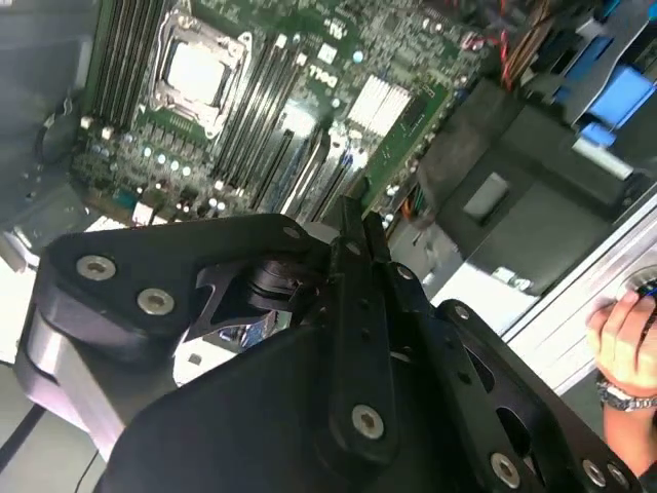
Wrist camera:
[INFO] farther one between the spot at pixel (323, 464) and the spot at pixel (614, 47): the spot at pixel (614, 47)
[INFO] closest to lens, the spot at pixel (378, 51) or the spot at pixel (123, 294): the spot at pixel (123, 294)
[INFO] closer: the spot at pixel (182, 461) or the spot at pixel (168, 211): the spot at pixel (182, 461)
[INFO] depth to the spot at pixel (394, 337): 111 mm
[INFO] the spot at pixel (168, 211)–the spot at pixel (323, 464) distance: 408 mm
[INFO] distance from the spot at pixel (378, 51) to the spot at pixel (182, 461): 356 mm
